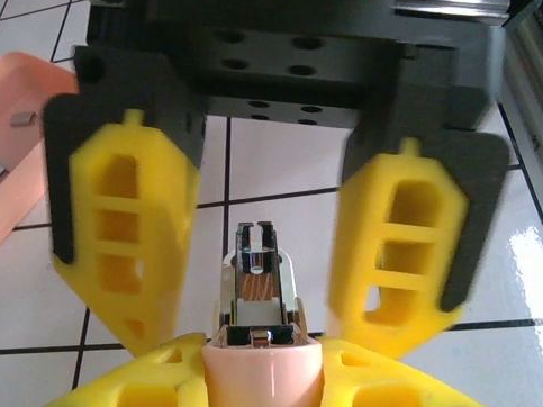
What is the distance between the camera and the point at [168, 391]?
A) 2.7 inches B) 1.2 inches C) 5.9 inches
A
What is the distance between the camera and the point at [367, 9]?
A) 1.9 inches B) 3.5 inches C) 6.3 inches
B
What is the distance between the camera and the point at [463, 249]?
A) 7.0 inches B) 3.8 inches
B
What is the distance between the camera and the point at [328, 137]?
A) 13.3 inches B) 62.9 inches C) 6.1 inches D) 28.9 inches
A
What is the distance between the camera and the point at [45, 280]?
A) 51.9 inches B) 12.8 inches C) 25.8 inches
B
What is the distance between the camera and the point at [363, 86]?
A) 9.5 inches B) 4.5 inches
B
